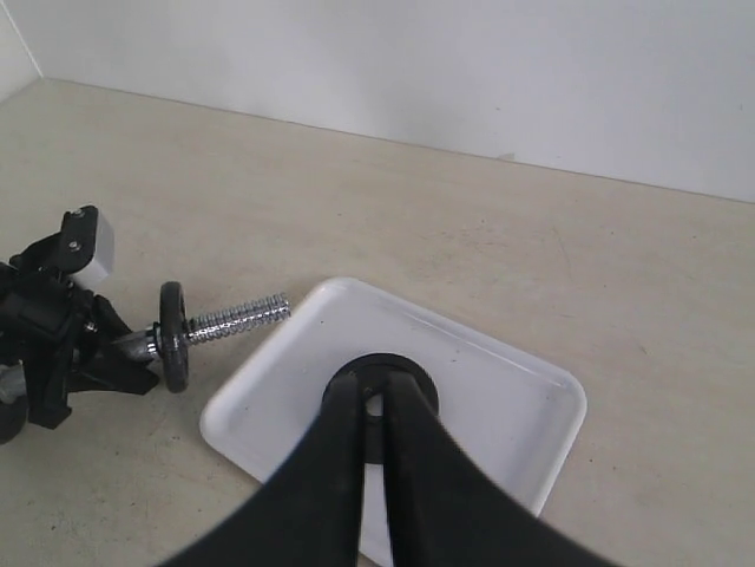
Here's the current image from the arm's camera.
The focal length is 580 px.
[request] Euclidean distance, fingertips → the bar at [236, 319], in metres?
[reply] 0.393 metres.
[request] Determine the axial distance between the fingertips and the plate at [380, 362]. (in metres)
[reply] Approximately 0.323 metres.
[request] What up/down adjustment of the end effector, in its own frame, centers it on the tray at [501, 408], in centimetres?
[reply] Move 19.6 centimetres down.
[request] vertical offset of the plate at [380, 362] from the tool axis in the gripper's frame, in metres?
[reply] The gripper should go 0.177 metres down.
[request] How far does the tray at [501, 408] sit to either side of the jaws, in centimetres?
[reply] About 10.1 centimetres right, I think.
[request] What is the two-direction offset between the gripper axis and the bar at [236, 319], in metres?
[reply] Shift 0.116 metres left and 0.147 metres down.
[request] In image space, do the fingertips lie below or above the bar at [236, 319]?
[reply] In the photo, the fingertips are below the bar at [236, 319].
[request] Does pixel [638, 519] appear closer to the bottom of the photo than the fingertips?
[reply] Yes.
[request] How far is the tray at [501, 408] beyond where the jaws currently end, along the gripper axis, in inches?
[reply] Estimated 11.2 inches.
